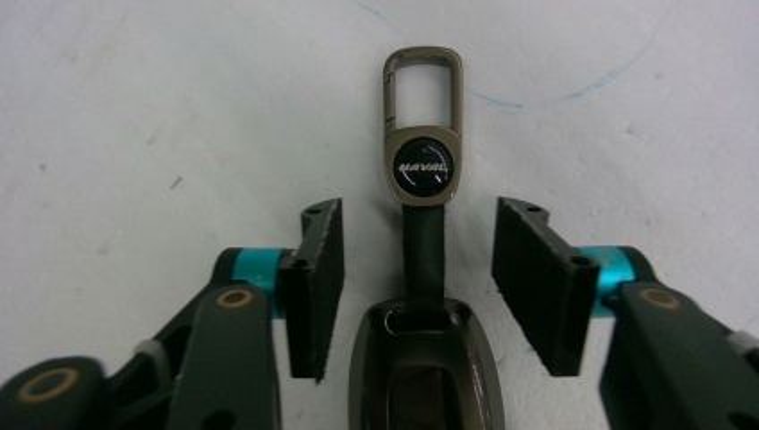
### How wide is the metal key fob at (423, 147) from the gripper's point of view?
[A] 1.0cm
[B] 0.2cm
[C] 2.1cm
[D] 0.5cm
[C] 2.1cm

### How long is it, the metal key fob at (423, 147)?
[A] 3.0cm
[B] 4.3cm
[B] 4.3cm

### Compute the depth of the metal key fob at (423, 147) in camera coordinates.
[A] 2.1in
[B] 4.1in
[B] 4.1in

